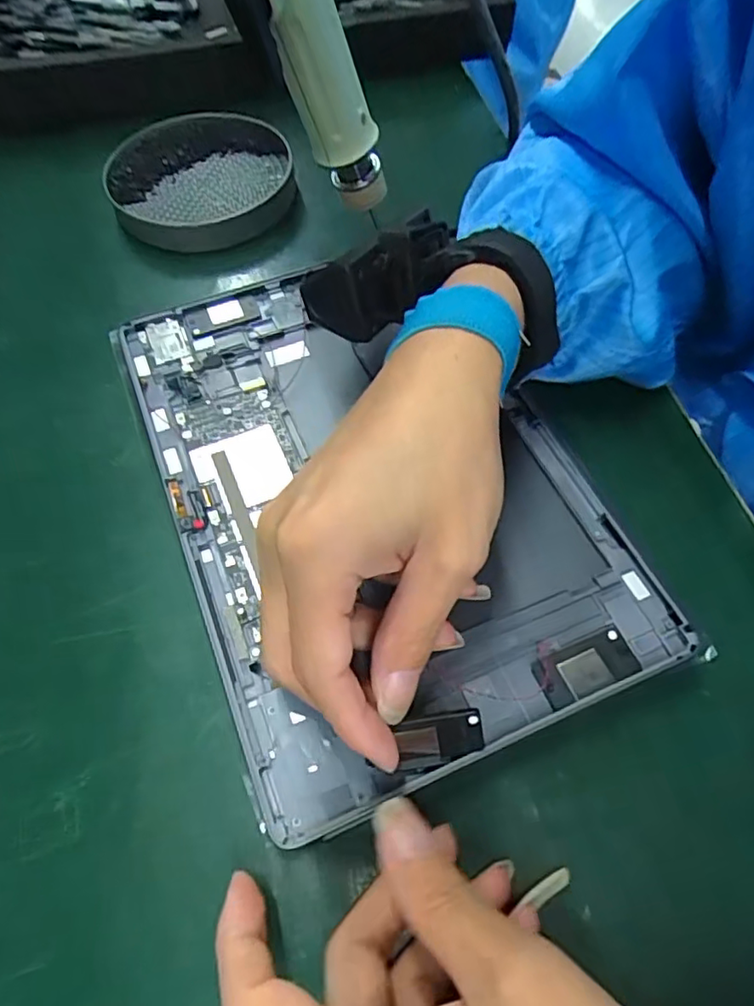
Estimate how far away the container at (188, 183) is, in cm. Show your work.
Opposite edges: (102, 183), (296, 183)
Physical size ≈ 12.3 cm
Size in the image = 296 − 102 = 194 px
Focal length ≈ 600 px
Depth = focal length × physical size / size in the image = 600 × 12.3 / 194 = 38.0 cm
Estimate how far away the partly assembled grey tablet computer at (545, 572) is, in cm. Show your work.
Opposite edges: (292, 273), (440, 777)
Physical size ≈ 23.5 cm
Size in the image = √((440 − 292)² + (777 − 273)²) = 525 px
Depth = focal length × physical size / size in the image = 600 × 23.5 / 525 = 26.9 cm
